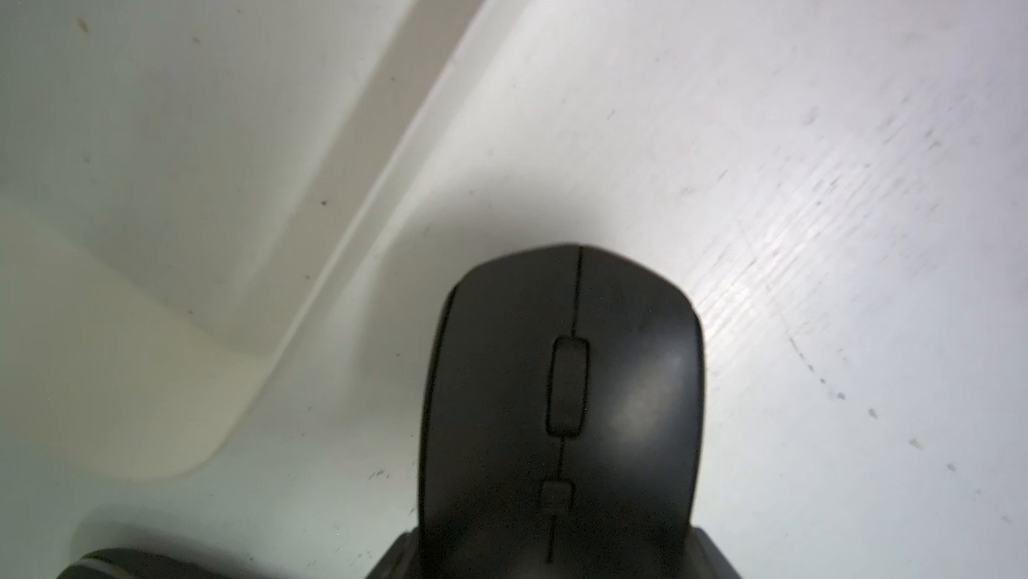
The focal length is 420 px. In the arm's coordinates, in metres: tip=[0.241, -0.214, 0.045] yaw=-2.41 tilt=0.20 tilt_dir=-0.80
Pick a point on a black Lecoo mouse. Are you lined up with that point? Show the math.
Black Lecoo mouse: pixel (564, 448)
Spot straight below the gripper: (558, 548)
Error right in the picture ≈ 0.001 m
Error up in the picture ≈ 0.025 m
Picture right, in the arm's axes = (cos(yaw), sin(yaw)) = (cos(-2.41), sin(-2.41)) = (-0.744, -0.668)
Picture up, in the arm's axes = (-sin(yaw), cos(yaw)) = (0.668, -0.744)
Move = error right × picture right + error up × picture up = 0.001 × (-0.744, -0.668) + 0.025 × (0.668, -0.744) = (0.016, -0.019) m
Goal = tip + move = (0.241, -0.214) + (0.016, -0.019) = (0.257, -0.233) m
Distance to move = √(0.016² + (-0.019)²) = 0.025 m
Lined up (within 0.02 m)? 0.025 ≥ 0.02, so no
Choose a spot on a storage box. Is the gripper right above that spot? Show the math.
Storage box: pixel (118, 397)
Spot straight below the gripper: (558, 548)
Error right in the picture ≈ -0.135 m
Error up in the picture ≈ 0.018 m
Picture right, in the arm's axes = (cos(yaw), sin(yaw)) = (cos(-2.41), sin(-2.41)) = (-0.744, -0.668)
Picture up, in the arm's axes = (-sin(yaw), cos(yaw)) = (0.668, -0.744)
Move = error right × picture right + error up × picture up = -0.135 × (-0.744, -0.668) + 0.018 × (0.668, -0.744) = (0.112, 0.077) m
Goal = tip + move = (0.241, -0.214) + (0.112, 0.077) = (0.353, -0.137) m
Distance to move = √(0.112² + 0.077²) = 0.136 m
Lined up (within 0.02 m)? 0.136 ≥ 0.02, so no
